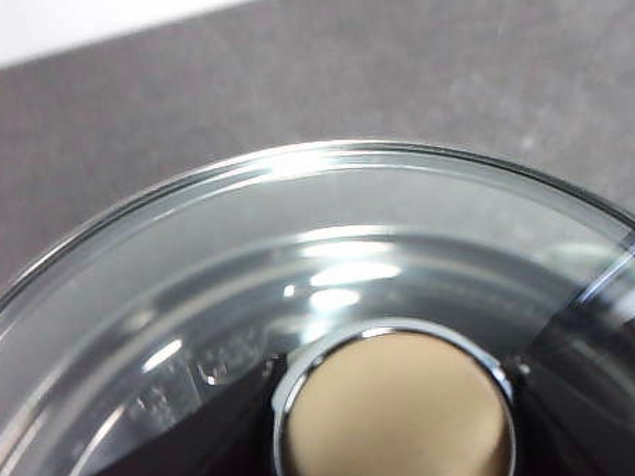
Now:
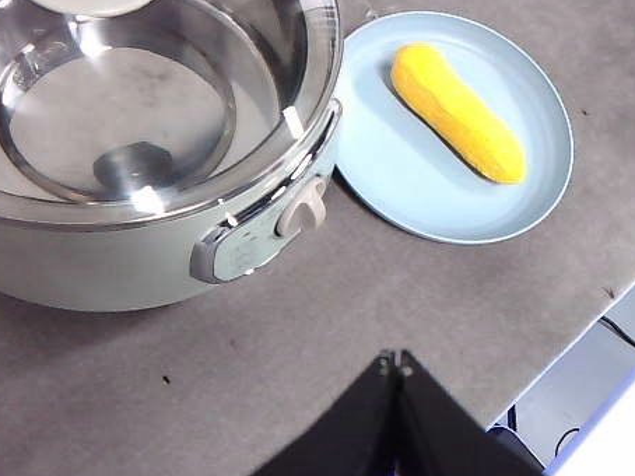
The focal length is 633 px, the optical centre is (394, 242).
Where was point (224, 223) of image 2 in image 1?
out of view
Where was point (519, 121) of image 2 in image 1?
out of view
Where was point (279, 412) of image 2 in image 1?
out of view
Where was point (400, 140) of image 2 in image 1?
out of view
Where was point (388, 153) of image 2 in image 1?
out of view
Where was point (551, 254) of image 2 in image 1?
out of view
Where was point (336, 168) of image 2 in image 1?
out of view
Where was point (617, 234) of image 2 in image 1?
out of view
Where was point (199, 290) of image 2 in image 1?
out of view
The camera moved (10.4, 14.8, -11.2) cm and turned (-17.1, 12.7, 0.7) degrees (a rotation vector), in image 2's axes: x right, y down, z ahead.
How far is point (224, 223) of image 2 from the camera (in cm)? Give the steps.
In image 1: out of view, so can't triangulate
Depth by eye ≈ 30.3 cm
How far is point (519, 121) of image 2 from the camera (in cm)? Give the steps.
In image 1: out of view, so can't triangulate
Depth by eye ≈ 50.8 cm
